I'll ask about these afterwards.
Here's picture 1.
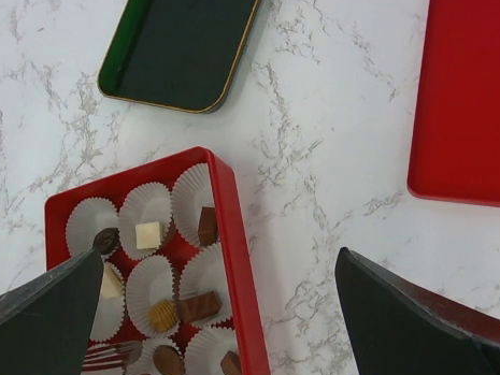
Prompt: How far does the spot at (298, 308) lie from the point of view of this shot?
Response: approx. 390 mm

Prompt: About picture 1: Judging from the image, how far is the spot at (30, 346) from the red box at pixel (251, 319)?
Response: approx. 293 mm

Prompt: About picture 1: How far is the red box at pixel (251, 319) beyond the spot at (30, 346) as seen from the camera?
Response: approx. 277 mm

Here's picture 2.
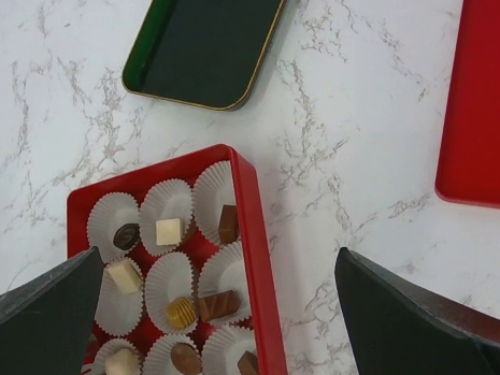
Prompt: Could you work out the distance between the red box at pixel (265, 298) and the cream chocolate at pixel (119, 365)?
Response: approx. 172 mm

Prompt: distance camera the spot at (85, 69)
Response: approx. 585 mm

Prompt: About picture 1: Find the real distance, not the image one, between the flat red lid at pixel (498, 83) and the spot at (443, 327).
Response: approx. 371 mm

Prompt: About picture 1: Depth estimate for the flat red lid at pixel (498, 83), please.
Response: approx. 385 mm

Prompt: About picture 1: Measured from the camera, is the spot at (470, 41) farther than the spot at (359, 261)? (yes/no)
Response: yes

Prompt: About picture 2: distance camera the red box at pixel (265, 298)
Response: approx. 366 mm

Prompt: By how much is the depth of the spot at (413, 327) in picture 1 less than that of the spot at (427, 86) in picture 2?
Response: 314 mm

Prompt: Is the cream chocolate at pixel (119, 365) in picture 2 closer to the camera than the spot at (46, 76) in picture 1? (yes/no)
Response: yes

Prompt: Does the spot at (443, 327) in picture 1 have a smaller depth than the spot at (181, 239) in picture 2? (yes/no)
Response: yes

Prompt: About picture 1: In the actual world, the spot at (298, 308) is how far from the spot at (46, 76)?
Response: approx. 473 mm

